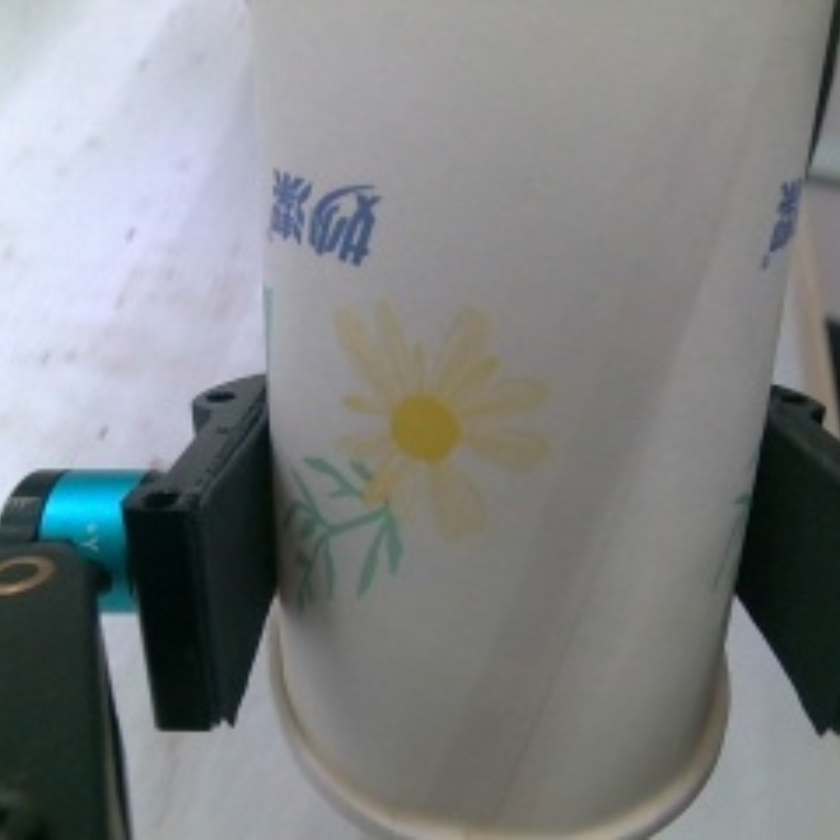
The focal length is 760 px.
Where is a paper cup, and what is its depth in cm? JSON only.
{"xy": [537, 155], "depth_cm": 5.3}
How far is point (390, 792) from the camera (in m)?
0.072
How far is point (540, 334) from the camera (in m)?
0.057
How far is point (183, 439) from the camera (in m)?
0.194
